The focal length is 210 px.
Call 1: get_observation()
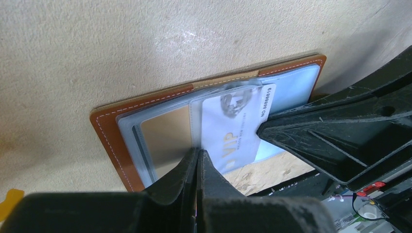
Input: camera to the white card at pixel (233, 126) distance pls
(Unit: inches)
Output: 6
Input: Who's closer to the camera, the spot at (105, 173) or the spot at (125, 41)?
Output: spot at (125, 41)
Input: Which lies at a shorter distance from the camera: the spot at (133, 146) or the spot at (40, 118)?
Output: spot at (40, 118)
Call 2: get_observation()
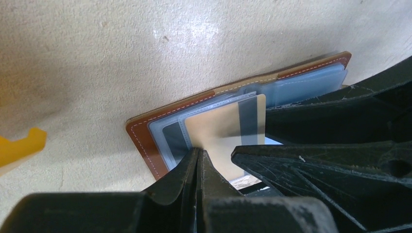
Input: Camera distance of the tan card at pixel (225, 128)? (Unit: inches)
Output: 6
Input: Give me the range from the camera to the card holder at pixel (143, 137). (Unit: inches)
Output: 5
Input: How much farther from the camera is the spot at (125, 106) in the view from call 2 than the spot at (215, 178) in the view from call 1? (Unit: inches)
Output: 1
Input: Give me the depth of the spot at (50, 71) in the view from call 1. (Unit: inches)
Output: 4
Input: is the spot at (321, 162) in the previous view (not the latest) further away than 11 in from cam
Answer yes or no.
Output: no
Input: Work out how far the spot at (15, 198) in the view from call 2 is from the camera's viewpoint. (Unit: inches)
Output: 5
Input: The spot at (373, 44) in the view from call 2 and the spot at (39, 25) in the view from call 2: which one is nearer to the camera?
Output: spot at (39, 25) in the view from call 2
